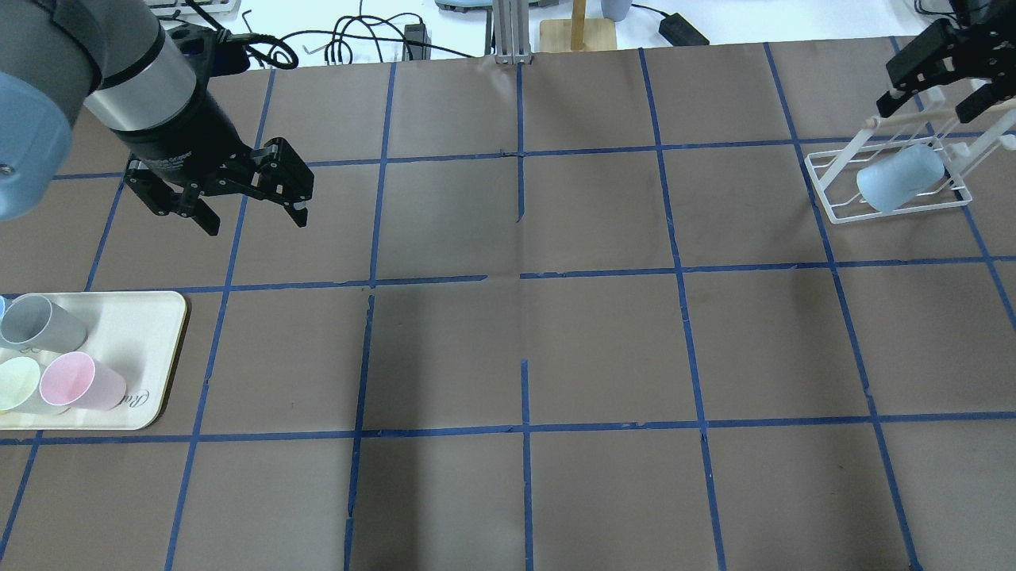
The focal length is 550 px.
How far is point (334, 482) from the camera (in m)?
0.77
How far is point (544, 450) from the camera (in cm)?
76.9
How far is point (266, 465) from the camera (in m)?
0.78
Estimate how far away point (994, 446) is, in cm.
74.3
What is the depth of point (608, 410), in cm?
79.1
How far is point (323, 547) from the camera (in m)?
0.74
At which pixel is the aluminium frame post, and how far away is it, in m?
(510, 18), 0.973 m
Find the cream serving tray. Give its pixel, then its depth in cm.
(140, 332), 87.5 cm
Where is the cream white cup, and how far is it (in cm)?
(21, 377), 80.5 cm
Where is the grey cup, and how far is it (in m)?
(32, 321), 0.842 m
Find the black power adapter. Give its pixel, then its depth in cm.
(679, 32), 115.6 cm
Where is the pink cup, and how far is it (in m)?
(72, 378), 0.807 m
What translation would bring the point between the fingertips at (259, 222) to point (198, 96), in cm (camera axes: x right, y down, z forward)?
2.3, -7.7, -15.0
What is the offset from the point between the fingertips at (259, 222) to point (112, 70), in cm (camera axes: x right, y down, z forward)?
0.2, -7.3, -21.0
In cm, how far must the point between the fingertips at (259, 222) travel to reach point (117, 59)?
22.7
